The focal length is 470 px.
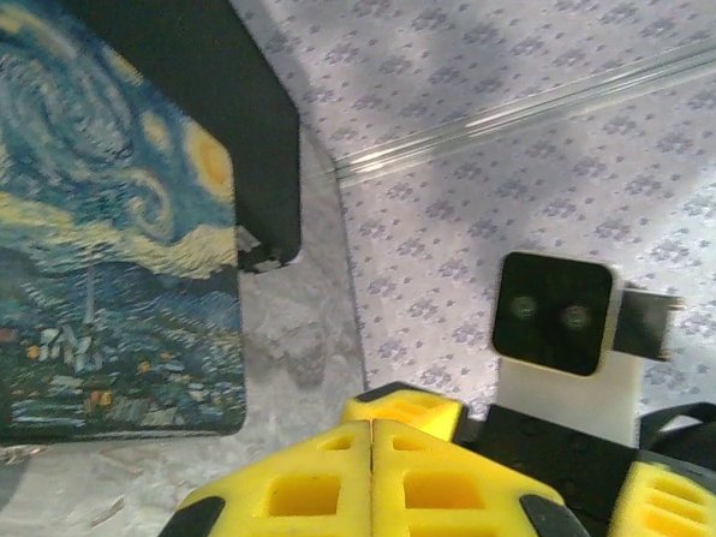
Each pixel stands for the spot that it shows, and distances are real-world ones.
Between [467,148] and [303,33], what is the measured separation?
37.6 centimetres

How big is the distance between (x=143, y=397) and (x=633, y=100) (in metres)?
0.888

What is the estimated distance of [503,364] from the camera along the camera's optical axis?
183 millimetres

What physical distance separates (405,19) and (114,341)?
0.611 metres

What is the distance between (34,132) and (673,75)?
0.925 metres

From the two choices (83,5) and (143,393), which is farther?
(83,5)

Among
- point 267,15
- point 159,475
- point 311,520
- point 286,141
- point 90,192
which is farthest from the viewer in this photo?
point 267,15

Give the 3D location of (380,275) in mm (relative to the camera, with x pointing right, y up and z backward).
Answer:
(40, -13, -849)

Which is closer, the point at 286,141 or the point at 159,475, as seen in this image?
the point at 159,475

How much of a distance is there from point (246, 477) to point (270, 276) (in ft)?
1.475

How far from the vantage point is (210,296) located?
248mm

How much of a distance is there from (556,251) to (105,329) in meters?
0.719

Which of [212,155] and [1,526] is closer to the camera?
[1,526]

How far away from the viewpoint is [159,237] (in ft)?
0.722

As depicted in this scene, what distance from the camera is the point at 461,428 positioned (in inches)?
6.66

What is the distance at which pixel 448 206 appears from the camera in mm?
849

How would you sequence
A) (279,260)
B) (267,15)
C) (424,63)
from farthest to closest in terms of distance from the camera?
(424,63)
(267,15)
(279,260)

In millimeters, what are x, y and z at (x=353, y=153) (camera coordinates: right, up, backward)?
(-8, 221, -905)

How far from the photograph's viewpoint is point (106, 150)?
0.202m

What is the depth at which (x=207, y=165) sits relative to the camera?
277mm

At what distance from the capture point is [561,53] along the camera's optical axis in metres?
0.738

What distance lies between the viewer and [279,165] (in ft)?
1.424

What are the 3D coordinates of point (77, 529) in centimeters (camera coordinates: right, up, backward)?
(-14.2, -13.2, -23.7)
